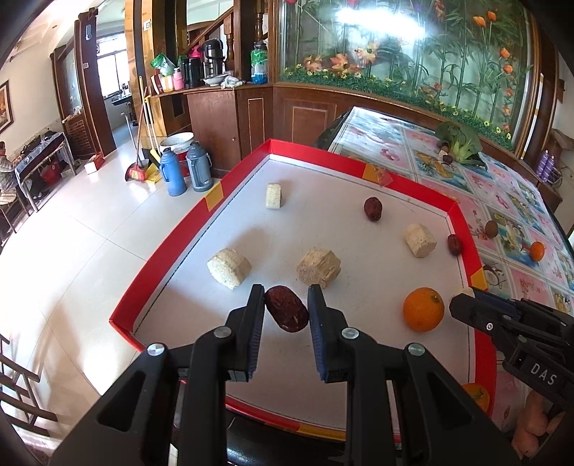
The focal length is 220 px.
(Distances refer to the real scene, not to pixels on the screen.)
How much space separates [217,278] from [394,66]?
57.64 inches

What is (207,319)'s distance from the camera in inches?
5.19

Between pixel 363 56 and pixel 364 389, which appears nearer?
pixel 364 389

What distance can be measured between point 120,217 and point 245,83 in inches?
51.53

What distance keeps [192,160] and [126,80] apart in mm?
3988

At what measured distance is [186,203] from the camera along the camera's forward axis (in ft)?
4.75

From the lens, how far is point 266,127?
4.493 ft

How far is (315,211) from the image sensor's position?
0.690 ft

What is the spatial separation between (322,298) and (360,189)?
179mm

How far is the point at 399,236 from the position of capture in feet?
0.65

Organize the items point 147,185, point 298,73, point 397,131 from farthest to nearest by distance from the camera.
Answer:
point 147,185 > point 298,73 > point 397,131

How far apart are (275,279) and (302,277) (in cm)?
2.0

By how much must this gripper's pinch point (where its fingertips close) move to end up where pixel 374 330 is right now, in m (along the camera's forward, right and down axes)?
(0.002, 0.062, 0.030)

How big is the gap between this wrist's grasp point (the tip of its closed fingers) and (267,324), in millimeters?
24

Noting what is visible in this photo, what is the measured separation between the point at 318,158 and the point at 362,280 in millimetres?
162

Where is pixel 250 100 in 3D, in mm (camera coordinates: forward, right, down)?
(1191, -216, -859)

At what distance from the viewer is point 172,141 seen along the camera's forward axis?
1.50 meters

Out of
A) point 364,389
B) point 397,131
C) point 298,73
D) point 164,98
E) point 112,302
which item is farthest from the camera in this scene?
point 164,98

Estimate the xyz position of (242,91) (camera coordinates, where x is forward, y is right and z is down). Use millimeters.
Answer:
(1133, -260, -893)

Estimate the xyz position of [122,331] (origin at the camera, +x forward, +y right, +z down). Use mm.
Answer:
(94, -95, 56)

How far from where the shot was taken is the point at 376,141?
1.288 ft

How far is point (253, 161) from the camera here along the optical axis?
237mm

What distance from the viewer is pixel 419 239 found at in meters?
0.17

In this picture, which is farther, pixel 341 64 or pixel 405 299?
pixel 341 64

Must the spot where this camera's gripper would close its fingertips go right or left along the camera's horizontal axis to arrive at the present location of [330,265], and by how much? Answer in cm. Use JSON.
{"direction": "right", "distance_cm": 3.0}

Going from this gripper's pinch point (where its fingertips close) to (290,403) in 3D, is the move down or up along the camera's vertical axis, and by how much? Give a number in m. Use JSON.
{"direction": "down", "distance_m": 0.061}

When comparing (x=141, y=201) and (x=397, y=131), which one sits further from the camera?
(x=141, y=201)
